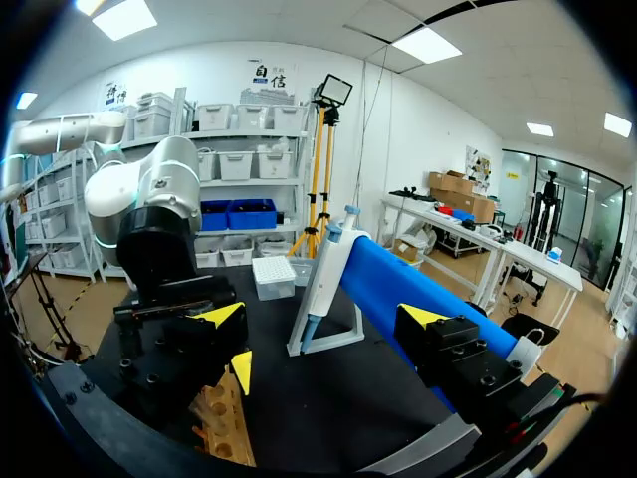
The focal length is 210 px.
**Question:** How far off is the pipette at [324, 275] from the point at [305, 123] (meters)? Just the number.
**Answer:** 1.82

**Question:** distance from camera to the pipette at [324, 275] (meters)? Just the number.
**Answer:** 0.24

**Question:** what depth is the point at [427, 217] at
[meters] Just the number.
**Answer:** 1.76

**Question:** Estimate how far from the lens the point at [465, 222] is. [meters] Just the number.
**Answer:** 1.49

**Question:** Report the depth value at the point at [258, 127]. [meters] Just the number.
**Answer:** 1.55

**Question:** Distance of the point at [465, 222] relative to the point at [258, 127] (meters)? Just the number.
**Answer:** 1.92

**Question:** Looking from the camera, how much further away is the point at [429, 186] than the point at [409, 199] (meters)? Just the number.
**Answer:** 0.99

